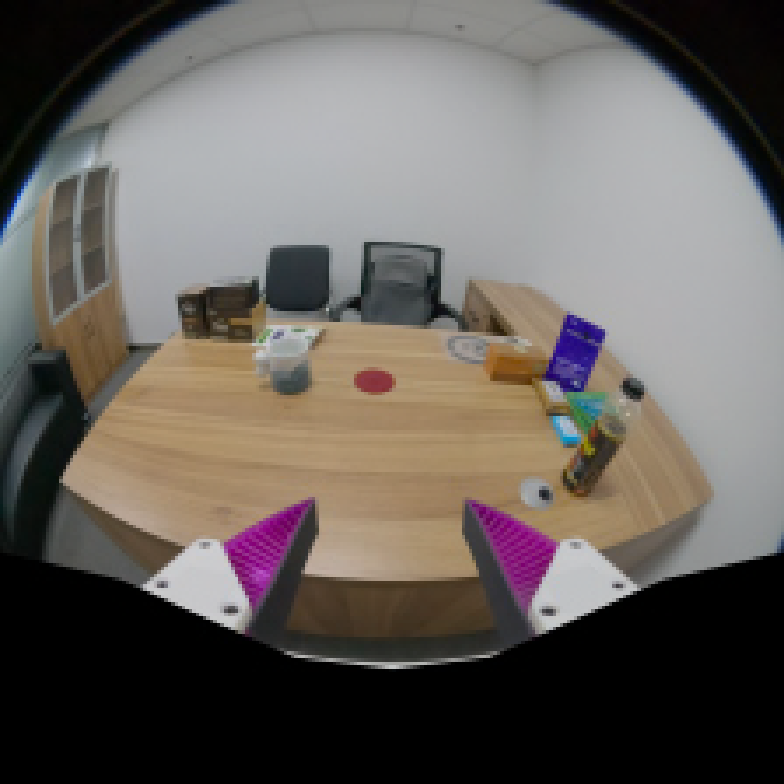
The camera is 38.9 centimeters above the tabletop.
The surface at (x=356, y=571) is 0.0 centimeters above the tabletop.
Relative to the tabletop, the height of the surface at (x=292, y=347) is 7.0 centimeters.
